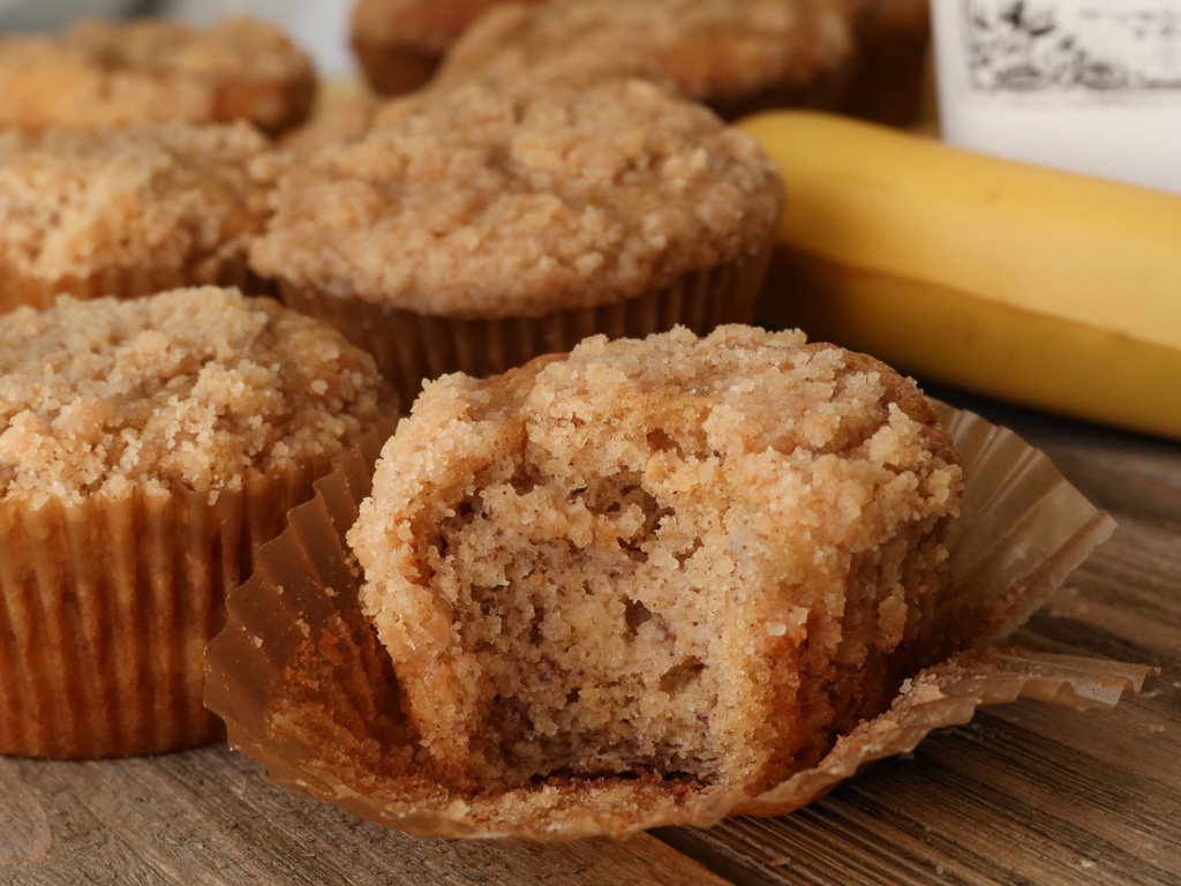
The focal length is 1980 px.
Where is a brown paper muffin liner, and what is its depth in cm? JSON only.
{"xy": [369, 748], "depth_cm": 23.0}
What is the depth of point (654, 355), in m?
0.231
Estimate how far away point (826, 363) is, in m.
0.226
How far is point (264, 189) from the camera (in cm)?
31.2
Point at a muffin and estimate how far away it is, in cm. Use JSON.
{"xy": [659, 556], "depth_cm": 22.5}
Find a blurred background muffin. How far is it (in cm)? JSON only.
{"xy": [520, 226], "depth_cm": 27.8}
